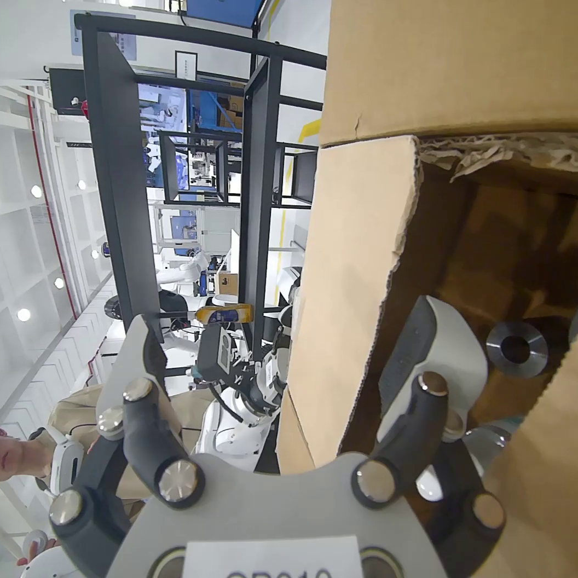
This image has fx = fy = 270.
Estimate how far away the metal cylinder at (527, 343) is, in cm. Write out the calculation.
Physical size ~ 3.4 cm
Edges: (525, 319), (532, 377)
Apparent size = sqrt((532 - 525)**2 + (377 - 319)**2) = 58 px
Distance from the camera = focal length * physical size / apparent size = 270 * 3.4 / 58 = 15.8 cm
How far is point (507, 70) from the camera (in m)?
0.062
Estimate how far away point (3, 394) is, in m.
3.256
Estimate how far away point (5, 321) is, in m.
3.334
